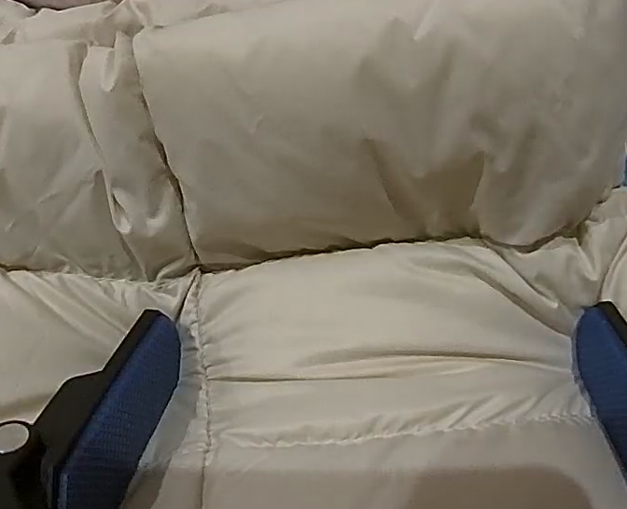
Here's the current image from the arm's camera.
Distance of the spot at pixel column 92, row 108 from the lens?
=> ~10.2cm
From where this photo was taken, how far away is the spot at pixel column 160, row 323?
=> ~10.5cm
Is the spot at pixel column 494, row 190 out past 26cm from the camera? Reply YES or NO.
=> NO
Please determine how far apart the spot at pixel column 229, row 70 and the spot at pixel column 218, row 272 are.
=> ~4.7cm
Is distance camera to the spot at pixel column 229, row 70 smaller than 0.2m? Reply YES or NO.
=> YES
